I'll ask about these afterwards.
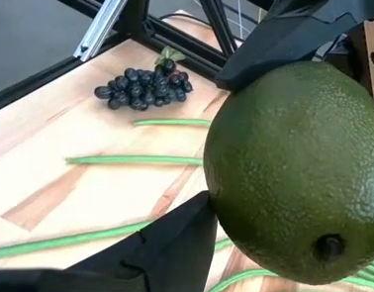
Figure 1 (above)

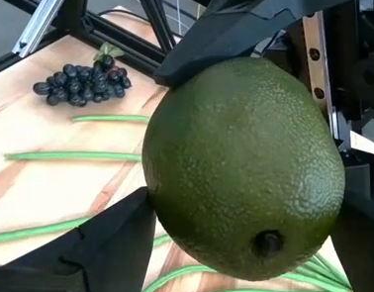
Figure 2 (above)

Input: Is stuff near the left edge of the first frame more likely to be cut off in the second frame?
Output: Yes
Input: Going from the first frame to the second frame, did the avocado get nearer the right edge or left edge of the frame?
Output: Left edge
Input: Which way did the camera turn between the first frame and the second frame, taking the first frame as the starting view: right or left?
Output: Right
